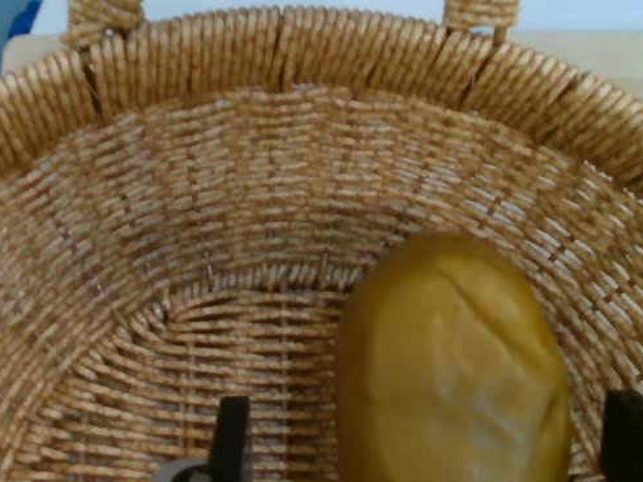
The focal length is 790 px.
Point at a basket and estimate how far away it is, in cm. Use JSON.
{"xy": [288, 61], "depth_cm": 20.2}
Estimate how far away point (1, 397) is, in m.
0.226
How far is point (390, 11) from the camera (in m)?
0.311
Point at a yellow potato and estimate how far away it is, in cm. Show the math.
Pixel: (451, 381)
Edge pixels: (336, 392), (567, 386)
Apparent size = √((567 − 336)² + (392 − 386)²) = 231 px
Real size ≈ 5.2 cm
Distance from the camera = focal length × real size ÷ apparent size = 790 × 5.2 ÷ 231 = 17.8 cm
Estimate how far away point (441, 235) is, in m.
0.205
